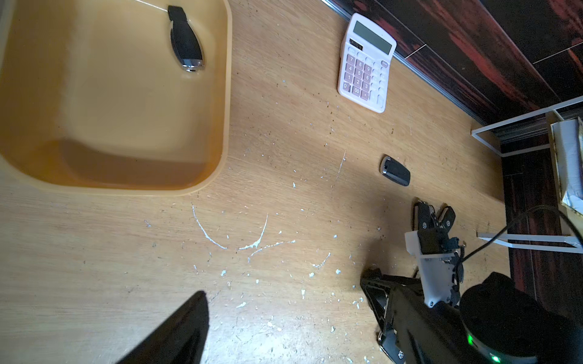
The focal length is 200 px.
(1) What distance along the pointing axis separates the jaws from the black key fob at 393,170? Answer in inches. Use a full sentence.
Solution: Depth-wise, along the approach, the black key fob at 393,170 lies in front of the fingers by 12.7 inches.
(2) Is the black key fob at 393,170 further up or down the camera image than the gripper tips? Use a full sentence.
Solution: In the camera image, the black key fob at 393,170 appears further up.
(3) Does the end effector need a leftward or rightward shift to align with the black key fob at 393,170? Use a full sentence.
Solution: From the hand's current position, the black key fob at 393,170 is to the right.
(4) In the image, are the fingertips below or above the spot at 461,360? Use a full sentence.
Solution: In the image, the fingertips are above the spot at 461,360.
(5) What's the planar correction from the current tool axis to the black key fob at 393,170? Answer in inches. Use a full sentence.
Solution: To center the black key fob at 393,170 on the tool axis, the gripper moves 7.6 inches to the right and 3.0 inches down.
